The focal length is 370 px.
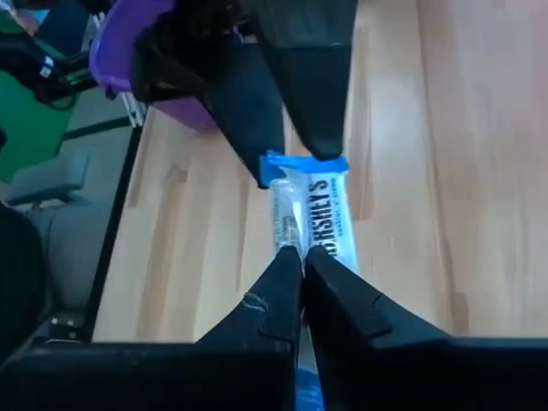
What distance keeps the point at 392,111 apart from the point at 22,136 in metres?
2.50

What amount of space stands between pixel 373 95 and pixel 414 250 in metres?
0.17

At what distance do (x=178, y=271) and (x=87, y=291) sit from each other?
0.14 metres

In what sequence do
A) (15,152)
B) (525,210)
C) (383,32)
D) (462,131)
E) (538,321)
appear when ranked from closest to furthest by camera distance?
(538,321), (525,210), (462,131), (383,32), (15,152)

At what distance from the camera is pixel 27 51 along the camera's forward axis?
617mm

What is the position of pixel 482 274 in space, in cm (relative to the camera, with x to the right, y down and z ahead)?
(15.6, 5.2, 27.6)

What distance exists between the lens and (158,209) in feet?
1.49

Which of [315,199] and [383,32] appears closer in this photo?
[315,199]

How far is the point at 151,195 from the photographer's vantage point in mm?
470

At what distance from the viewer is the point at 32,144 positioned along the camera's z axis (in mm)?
2276

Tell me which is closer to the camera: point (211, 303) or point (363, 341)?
point (363, 341)

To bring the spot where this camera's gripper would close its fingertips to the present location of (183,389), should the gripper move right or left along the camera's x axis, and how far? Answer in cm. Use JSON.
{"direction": "left", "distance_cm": 1.9}

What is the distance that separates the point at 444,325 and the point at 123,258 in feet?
1.16

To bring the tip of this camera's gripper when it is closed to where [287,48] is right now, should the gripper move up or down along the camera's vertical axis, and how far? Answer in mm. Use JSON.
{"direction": "up", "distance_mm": 65}

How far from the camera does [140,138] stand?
1.722 ft

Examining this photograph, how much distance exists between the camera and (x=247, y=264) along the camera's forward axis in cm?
36.9

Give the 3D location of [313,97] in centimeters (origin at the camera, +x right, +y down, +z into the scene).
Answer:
(1.2, -3.4, 11.6)

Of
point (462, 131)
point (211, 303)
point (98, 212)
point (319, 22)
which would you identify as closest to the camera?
point (319, 22)

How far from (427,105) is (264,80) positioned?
0.769 ft

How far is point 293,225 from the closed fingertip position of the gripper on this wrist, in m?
0.01

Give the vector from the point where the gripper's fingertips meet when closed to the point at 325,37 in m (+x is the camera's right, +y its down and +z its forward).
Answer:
(0.006, -0.071, 0.007)

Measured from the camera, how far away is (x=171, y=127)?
50.4cm

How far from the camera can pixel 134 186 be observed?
1.612 ft

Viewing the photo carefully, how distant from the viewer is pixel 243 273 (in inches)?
14.46

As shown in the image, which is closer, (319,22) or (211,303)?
(319,22)

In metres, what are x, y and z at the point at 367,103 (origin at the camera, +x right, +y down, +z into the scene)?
(0.095, -0.105, 0.380)
